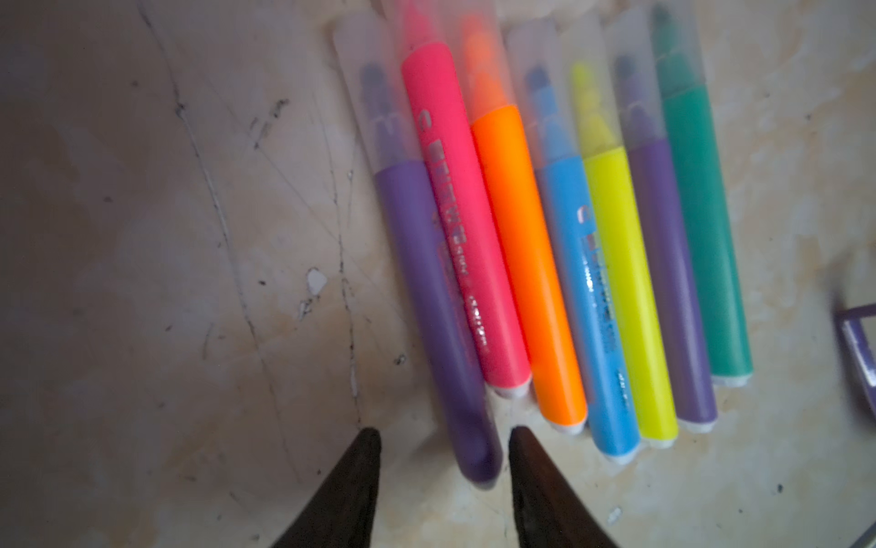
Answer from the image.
gap between jaw tips and the outermost purple pen located at (427, 294)?
Options: 2 inches | 4 inches
2 inches
